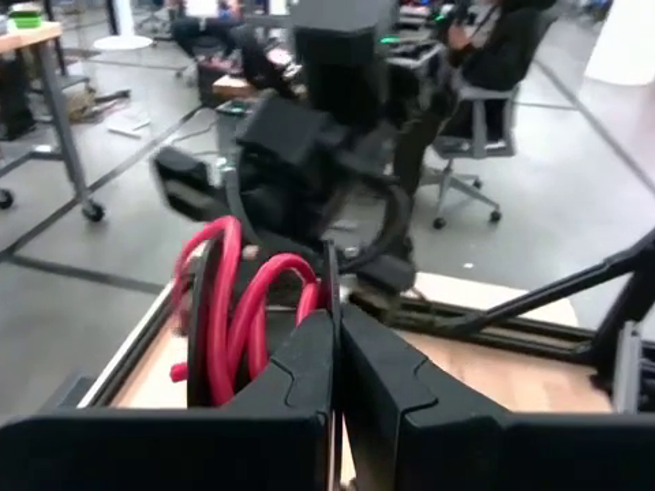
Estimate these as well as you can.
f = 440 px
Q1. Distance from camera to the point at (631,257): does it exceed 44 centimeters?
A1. Yes.

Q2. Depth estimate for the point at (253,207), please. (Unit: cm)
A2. 27.4 centimeters.

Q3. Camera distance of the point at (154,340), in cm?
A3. 73.7 centimeters.

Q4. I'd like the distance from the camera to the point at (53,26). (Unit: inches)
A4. 72.2 inches.

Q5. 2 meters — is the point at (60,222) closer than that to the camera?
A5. No.

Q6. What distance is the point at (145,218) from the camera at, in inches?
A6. 99.0 inches.

